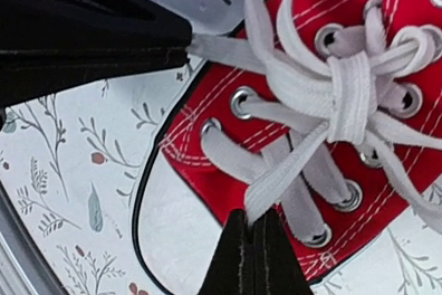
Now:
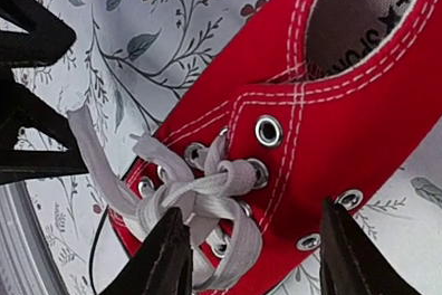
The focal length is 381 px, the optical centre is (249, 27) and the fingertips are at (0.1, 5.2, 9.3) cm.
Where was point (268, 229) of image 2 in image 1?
out of view
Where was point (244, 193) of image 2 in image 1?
[422, 69]
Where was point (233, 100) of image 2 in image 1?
out of view
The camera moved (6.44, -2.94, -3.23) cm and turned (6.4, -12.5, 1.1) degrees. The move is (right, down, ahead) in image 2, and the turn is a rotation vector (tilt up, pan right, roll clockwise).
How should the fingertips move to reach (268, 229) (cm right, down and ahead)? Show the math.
Match in image 1: out of view, so can't triangulate
Depth ≈ 10.2 cm
Right of the camera ≈ 0.6 cm
Down from the camera ≈ 6.0 cm
From the fingertips = (right, down, depth) - fingertips = (0.6, 6.0, 10.2) - (0.1, 5.2, 9.3) = (0.5, 0.8, 0.9) cm
Would the fingertips close on that exact spot? maybe
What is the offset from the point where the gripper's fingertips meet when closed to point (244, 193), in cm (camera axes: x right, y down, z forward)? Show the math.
Match in image 1: (422, 69)
Lens distortion: noticeable, but triangulation still works here
Corrected for the turn = (422, 69) rotated by (-6.4, 12.5, -1.1) degrees = (542, 117)
Disparity in x = 542 - 244 = 298 px
Pixels from centre = 542 - 249 = 293 px
Depth = (focal length · move right - pixels from centre · move ahead) / disparity = (381 · 6.44 - 293 · (-3.23)) / 298 = (2453.64 - (-946.39)) / 298 = 3400.03 / 298 = 11.4 cm
Right of the camera ≈ -0.1 cm
Down from the camera ≈ 5.3 cm
From the fingertips = (right, down, depth) - fingertips = (-0.1, 5.3, 11.4) - (0.1, 5.2, 9.3) = (-0.2, 0.1, 2.1) cm
Would the fingertips close on that exact spot? no
